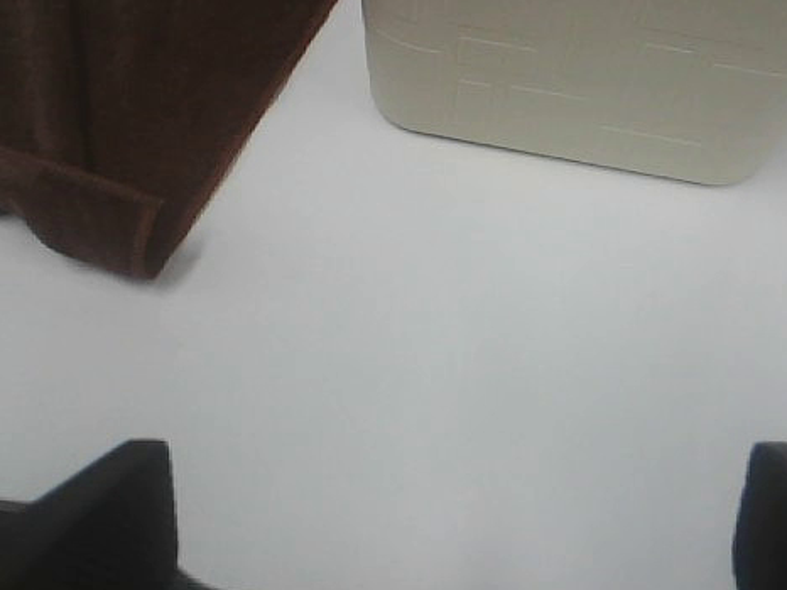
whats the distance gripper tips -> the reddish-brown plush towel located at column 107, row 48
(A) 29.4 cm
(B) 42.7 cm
(B)
